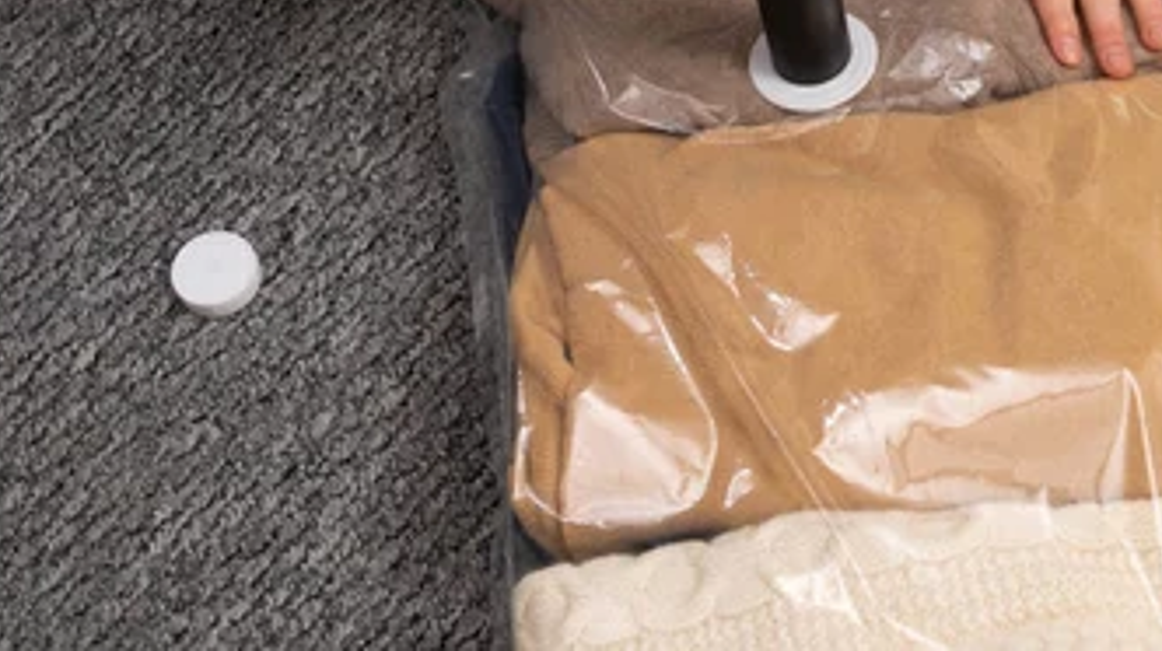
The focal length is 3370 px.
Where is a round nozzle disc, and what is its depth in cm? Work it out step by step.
Position in the image: (827, 89)
Opposite edges: (757, 92), (880, 57)
Apparent size = √((880 − 757)² + (92 − 57)²) = 128 px
Actual size ≈ 6.4 cm
Distance = focal length × actual size / apparent size = 3370 × 6.4 / 128 = 168.5 cm
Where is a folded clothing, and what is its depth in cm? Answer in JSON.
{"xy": [890, 316], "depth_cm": 160.6}
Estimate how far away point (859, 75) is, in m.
1.70
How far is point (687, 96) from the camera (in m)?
1.70
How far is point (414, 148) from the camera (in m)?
1.85
